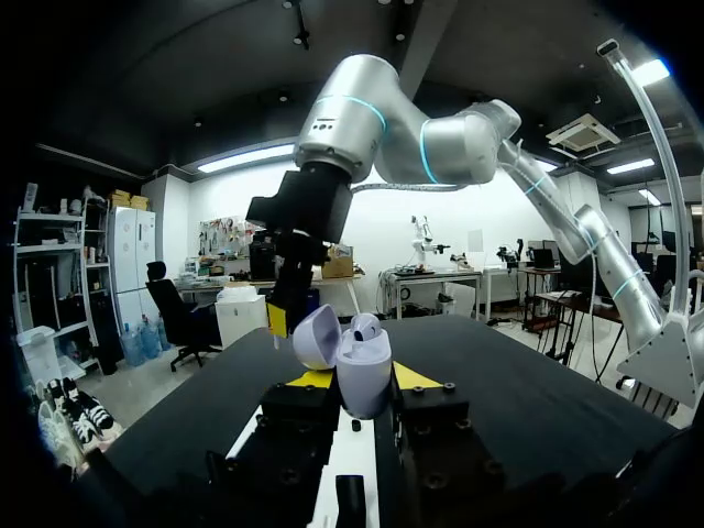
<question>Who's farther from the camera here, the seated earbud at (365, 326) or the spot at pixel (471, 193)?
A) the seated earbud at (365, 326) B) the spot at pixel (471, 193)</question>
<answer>B)</answer>
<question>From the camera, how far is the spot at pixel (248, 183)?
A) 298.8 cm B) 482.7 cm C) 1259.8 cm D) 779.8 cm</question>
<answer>A)</answer>
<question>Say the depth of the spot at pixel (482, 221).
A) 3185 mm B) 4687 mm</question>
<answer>A)</answer>
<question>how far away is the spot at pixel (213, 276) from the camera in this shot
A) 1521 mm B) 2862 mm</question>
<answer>B)</answer>
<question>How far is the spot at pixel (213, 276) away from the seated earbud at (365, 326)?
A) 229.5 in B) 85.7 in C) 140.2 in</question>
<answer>C)</answer>
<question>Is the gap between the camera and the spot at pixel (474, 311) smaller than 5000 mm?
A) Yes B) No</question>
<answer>A)</answer>
